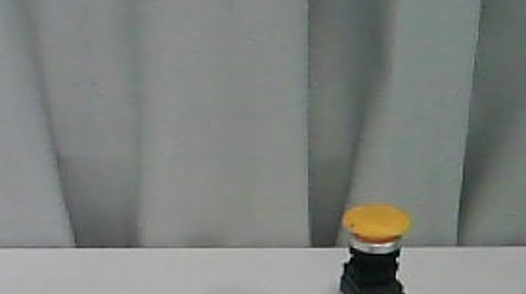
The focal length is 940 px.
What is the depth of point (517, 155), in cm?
64.7
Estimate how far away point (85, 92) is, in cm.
63.7
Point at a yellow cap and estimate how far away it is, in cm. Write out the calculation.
Location: (370, 222)
Endpoints: (345, 224), (410, 224)
Apparent size = 410 - 345 = 65 px
Actual size ~ 3.6 cm
Depth = focal length * actual size / apparent size = 940 * 3.6 / 65 = 52.1 cm
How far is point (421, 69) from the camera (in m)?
0.606
